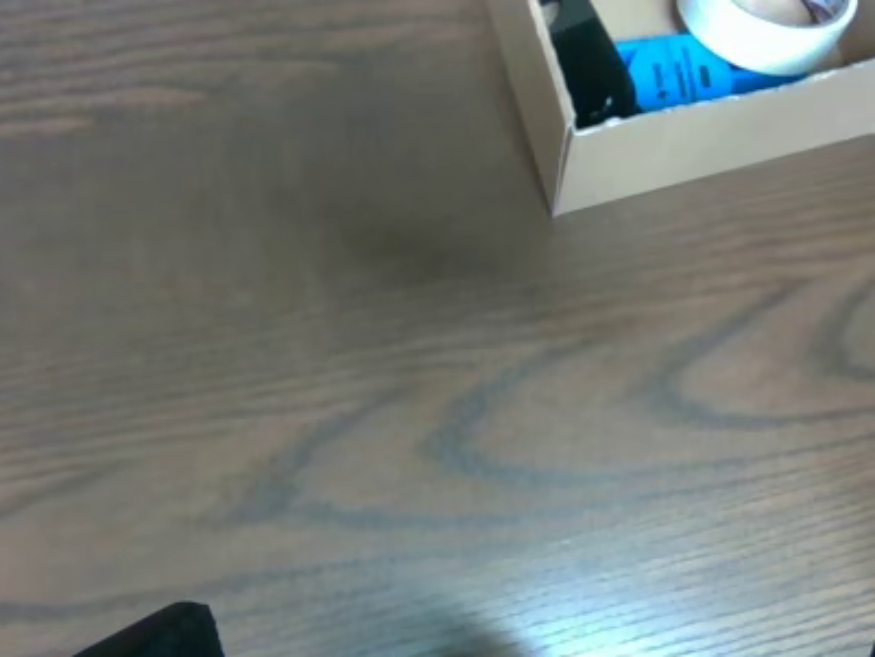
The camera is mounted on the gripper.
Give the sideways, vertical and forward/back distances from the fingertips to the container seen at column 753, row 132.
9.9 centimetres right, 3.7 centimetres up, 27.7 centimetres forward

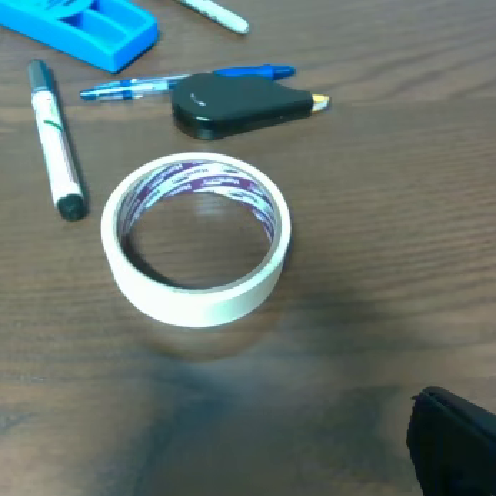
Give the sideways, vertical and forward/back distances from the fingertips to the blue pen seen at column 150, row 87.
2.6 centimetres left, 4.5 centimetres up, 25.2 centimetres forward

